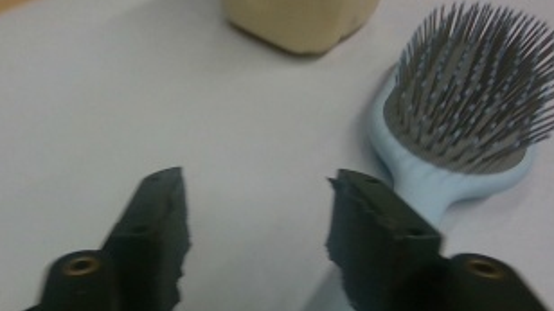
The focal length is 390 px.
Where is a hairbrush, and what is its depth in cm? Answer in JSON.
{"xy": [470, 103], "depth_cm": 16.4}
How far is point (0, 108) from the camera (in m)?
0.21
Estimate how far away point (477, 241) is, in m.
0.16
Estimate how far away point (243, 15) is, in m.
0.23
